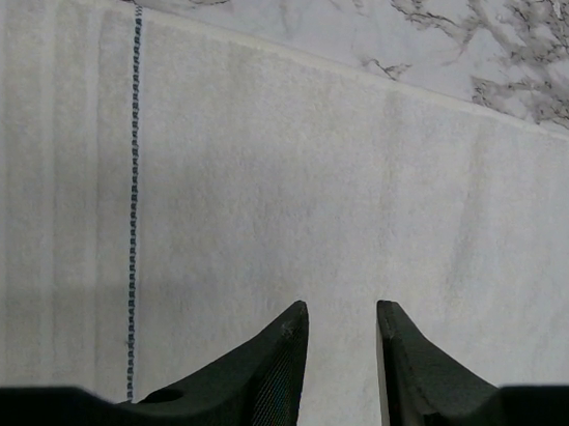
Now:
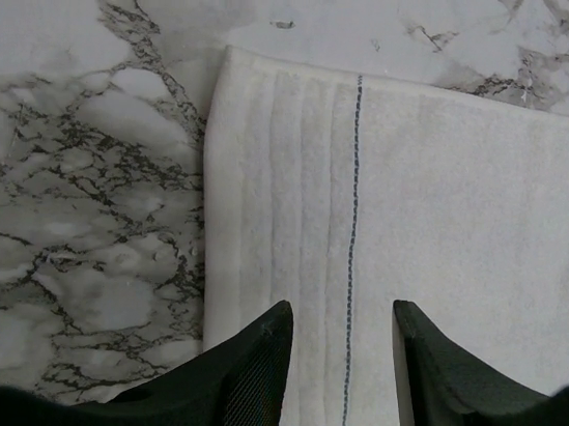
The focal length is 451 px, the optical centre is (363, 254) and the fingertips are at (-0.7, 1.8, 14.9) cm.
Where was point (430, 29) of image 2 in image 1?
[384, 62]
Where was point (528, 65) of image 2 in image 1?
[481, 93]
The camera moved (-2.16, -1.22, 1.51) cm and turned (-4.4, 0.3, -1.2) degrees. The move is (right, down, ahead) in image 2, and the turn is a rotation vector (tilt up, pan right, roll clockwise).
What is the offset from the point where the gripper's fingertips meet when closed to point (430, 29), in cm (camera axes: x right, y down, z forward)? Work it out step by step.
Same point in image 1: (384, 62)
Lens distortion: small
With the camera's turn undone = (384, 62) rotated by (4.4, -0.3, 1.2) degrees = (387, 20)
Shift in x = 387 − 430 = -43 px
Pixels from centre = 387 − 363 = 24 px
Depth = (focal length × move right − pixels from centre × move ahead) ÷ shift = (451 × (-2.16) − 24 × 1.51) ÷ (-43) = (-974.16 − 36.24) ÷ (-43) = -1010.4 ÷ (-43) = 23.5 cm
Right of the camera = (x − centre x) × depth ÷ focal length = (430 − 363) × 23.5 ÷ 451 = 3.5 cm
Down from the camera = (y − centre y) × depth ÷ focal length = (29 − 254) × 23.5 ÷ 451 = -11.7 cm
Offset = (right, down, depth) − fingertips = (3.5, -11.7, 23.5) − (-0.7, 1.8, 14.9) = (4.2, -13.5, 8.6) cm
If I closed now, would that point be between the fingertips? no
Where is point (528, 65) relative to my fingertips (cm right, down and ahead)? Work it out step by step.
Same point in image 1: (481, 93)
Lens distortion: small
With the camera's turn undone = (481, 93) rotated by (4.4, -0.3, 1.2) degrees = (486, 56)
Shift in x = 486 − 528 = -42 px
Pixels from centre = 486 − 363 = 123 px
Depth = (focal length × move right − pixels from centre × move ahead) ÷ shift = (451 × (-2.16) − 123 × 1.51) ÷ (-42) = (-974.16 − 185.73) ÷ (-42) = -1159.89 ÷ (-42) = 27.6 cm
Right of the camera = (x − centre x) × depth ÷ focal length = (528 − 363) × 27.6 ÷ 451 = 10.1 cm
Down from the camera = (y − centre y) × depth ÷ focal length = (65 − 254) × 27.6 ÷ 451 = -11.6 cm
Offset = (right, down, depth) − fingertips = (10.1, -11.6, 27.6) − (-0.7, 1.8, 14.9) = (10.8, -13.4, 12.7) cm
If I closed now, would that point be between the fingertips? no
